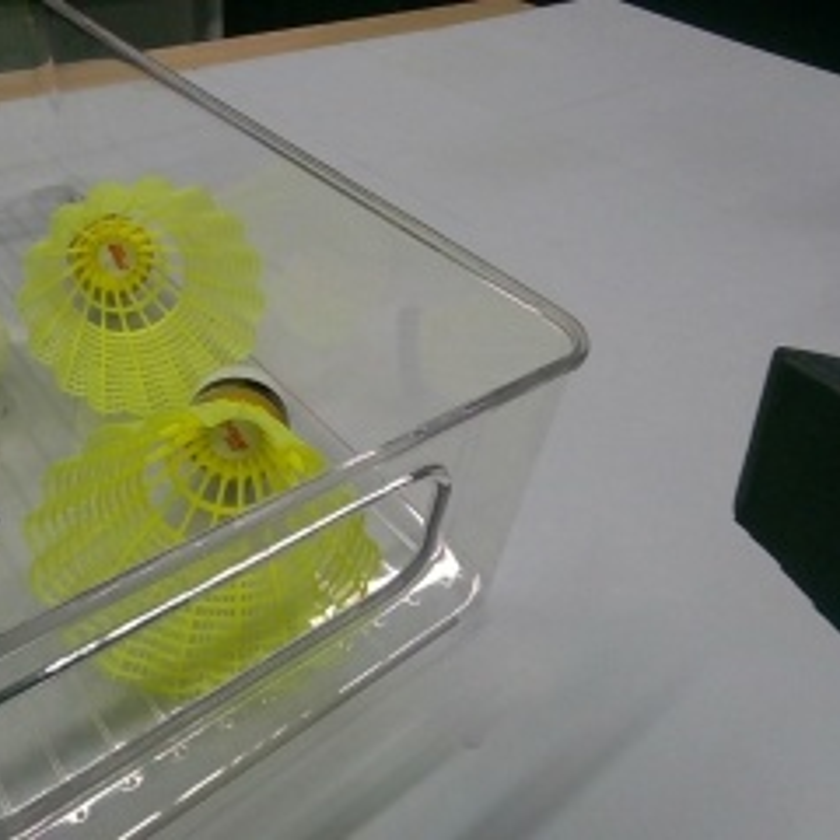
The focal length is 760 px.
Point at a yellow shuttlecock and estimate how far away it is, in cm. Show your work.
Location: (138, 299)
Edge pixels: (48, 363), (236, 217)
Span in pixels = sqrt((236 - 48)^2 + (363 - 217)^2) = 238 px
Physical span: about 6.5 cm
Distance from the camera = focal length * physical span / span in pixels = 760 * 6.5 / 238 = 20.8 cm
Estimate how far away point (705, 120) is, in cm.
45.3
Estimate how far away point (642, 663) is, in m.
0.17
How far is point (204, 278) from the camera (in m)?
0.22
